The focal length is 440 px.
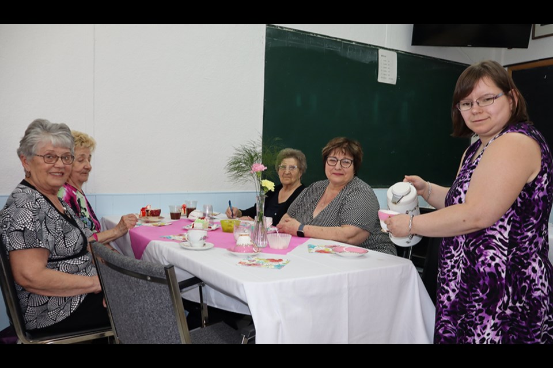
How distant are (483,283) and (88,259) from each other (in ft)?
5.14

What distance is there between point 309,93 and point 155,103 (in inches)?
58.7

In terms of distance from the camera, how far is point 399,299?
5.61 feet

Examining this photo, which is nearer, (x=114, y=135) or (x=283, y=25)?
(x=114, y=135)

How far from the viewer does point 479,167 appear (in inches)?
54.4

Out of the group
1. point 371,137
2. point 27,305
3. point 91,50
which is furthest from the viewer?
point 371,137

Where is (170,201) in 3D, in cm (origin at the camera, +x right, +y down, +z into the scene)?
(-85, 14, 354)

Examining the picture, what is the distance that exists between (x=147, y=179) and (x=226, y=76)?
1077 millimetres

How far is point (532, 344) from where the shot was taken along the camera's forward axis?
1.40 m

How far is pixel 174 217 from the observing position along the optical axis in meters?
2.95

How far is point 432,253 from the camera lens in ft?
6.64

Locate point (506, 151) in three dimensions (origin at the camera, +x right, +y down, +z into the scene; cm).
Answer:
(70, -10, 135)

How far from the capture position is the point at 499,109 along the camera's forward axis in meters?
1.44

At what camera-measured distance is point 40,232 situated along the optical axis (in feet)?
5.64

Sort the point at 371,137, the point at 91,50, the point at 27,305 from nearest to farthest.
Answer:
the point at 27,305 → the point at 91,50 → the point at 371,137

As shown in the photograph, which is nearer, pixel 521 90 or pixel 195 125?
pixel 195 125

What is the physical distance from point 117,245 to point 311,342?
175 centimetres

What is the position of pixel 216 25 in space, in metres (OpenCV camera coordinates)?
(-0.50, -1.31, 3.65)

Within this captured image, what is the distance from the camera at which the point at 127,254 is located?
260 centimetres

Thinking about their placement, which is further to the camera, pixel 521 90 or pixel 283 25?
pixel 521 90

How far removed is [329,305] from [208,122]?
2484mm

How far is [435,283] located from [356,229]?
0.45m

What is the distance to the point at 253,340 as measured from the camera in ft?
5.55
